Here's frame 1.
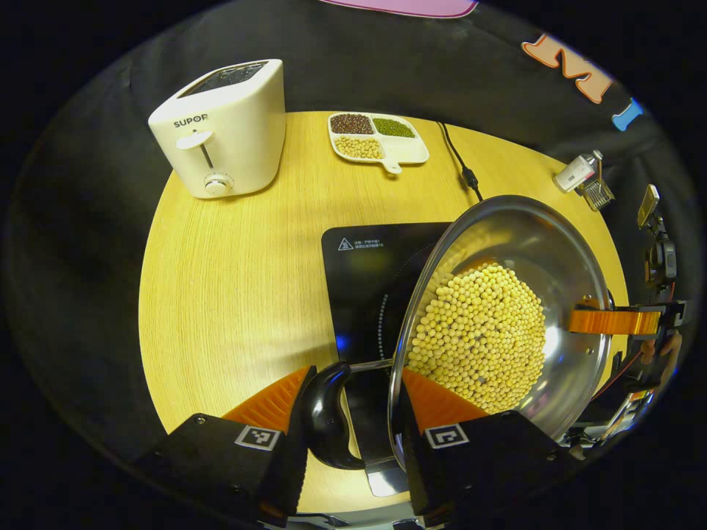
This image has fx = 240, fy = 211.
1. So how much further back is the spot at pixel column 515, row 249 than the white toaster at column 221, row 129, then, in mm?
34 millimeters
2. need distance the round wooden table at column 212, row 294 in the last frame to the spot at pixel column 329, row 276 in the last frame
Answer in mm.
129 millimeters
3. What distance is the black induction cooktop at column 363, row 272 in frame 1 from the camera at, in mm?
199 millimeters
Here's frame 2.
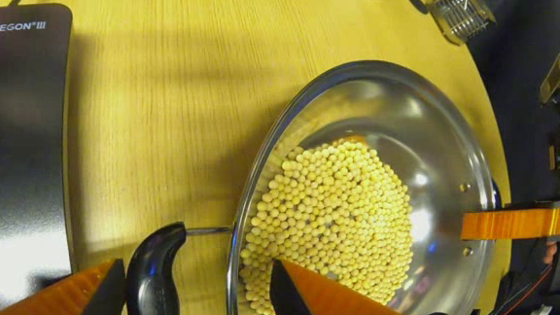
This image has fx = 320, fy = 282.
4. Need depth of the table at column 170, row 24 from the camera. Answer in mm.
213 millimeters
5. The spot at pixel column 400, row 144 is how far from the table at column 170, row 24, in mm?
224 millimeters
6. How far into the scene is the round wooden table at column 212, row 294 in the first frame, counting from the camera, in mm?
211 millimeters
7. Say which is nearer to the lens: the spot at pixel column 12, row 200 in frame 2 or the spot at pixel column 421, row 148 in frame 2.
the spot at pixel column 12, row 200 in frame 2
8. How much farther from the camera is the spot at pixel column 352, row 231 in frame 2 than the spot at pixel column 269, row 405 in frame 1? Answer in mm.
151 millimeters
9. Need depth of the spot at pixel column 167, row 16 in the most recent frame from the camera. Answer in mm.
213 millimeters
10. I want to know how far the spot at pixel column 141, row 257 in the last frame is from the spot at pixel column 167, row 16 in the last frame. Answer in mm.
207 millimeters
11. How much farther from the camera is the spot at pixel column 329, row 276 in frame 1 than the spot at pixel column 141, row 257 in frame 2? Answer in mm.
80 millimeters
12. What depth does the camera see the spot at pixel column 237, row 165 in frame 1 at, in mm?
200 millimeters
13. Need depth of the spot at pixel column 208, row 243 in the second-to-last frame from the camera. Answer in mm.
229 millimeters
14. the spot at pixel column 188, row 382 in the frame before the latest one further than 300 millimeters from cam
no
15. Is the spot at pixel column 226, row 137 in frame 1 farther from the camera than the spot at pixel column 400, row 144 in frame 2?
no
